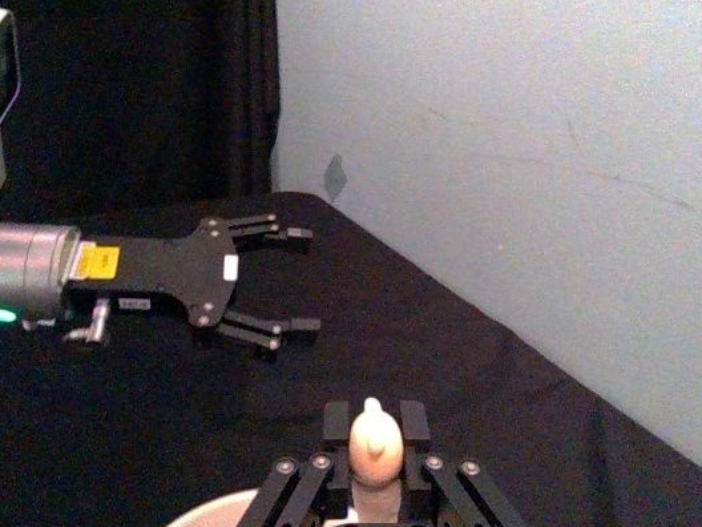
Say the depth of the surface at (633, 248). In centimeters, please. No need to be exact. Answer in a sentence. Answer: The surface at (633, 248) lies at roughly 40 centimeters from the camera.
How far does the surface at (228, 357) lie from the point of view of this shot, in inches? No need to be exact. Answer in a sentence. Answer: In camera coordinates, the surface at (228, 357) has a depth of 18 inches.
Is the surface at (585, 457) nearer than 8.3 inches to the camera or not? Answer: no
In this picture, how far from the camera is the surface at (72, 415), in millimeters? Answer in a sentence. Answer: The surface at (72, 415) is at a depth of 377 millimeters.
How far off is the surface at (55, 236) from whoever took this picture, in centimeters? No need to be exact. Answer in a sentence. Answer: In camera coordinates, the surface at (55, 236) has a depth of 30 centimeters.
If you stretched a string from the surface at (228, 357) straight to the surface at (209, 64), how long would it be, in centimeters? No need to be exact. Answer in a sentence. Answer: In the real scene, the surface at (228, 357) and the surface at (209, 64) are separated by 60 centimeters, point to point.
